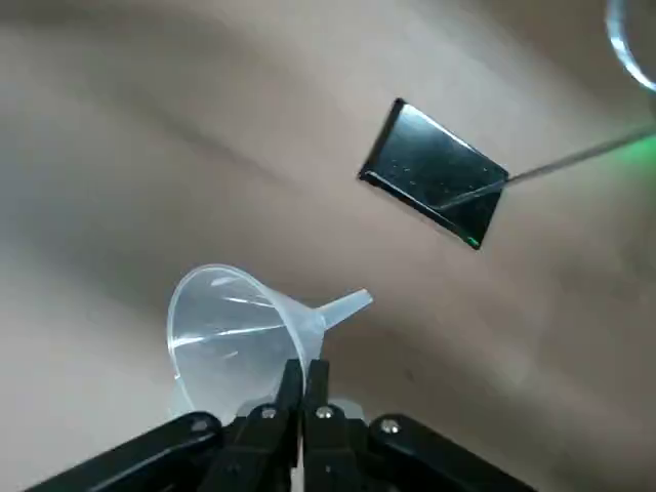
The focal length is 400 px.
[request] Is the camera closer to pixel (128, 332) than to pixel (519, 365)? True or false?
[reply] true
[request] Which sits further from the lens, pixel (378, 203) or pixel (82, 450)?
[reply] pixel (378, 203)
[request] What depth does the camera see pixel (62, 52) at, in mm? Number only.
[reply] 456
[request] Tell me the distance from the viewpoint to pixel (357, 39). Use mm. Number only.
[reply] 562
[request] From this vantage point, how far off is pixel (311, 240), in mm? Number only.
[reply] 514
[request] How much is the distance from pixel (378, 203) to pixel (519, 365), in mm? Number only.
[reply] 317
